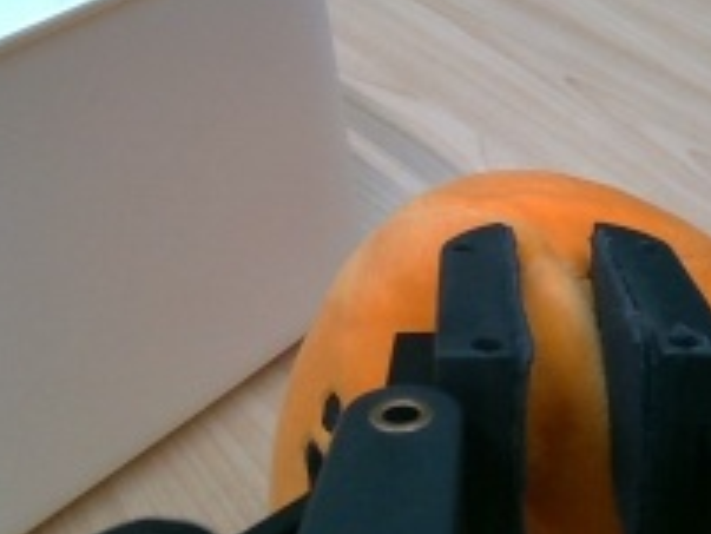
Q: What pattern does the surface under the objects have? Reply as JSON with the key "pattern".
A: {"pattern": "wood grain"}
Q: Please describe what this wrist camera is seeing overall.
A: A black two-jawed gripper is positioned over a rounded, soft-looking orange object with a few dark marks on its side. A plain, pale box-like object stands to the left. Both are on a light surface with a wood-grain look.
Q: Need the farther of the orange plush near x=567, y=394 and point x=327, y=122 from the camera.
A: That's point x=327, y=122.
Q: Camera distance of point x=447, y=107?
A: Estimated at 35.9 cm.
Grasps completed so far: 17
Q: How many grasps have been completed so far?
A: 17 grasps
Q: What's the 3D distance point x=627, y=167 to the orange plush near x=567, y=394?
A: About 25.2 cm, straight-line.
